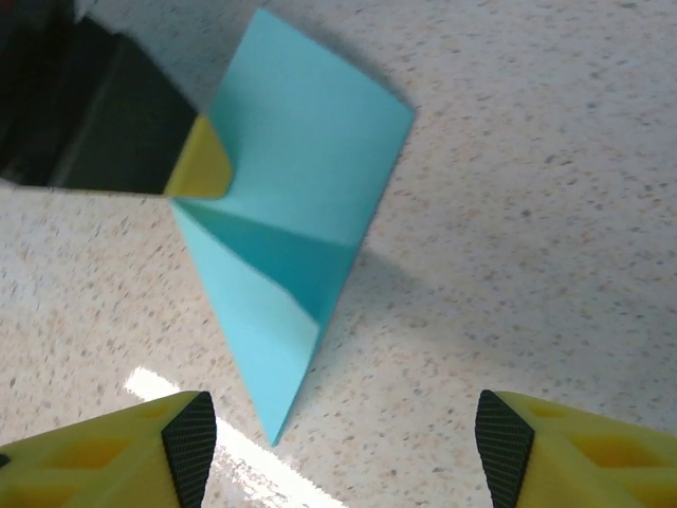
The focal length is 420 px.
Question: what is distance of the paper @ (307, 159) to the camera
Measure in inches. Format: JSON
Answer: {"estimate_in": 8.3}

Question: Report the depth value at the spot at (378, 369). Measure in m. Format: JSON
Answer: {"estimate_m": 0.210}

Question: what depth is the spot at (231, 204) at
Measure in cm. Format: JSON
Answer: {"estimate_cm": 19.9}

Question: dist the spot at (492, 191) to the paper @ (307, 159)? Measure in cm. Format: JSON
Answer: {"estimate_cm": 9.8}

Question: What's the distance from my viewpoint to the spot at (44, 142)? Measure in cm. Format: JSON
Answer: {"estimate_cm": 13.5}

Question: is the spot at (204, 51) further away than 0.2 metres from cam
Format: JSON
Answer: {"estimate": true}

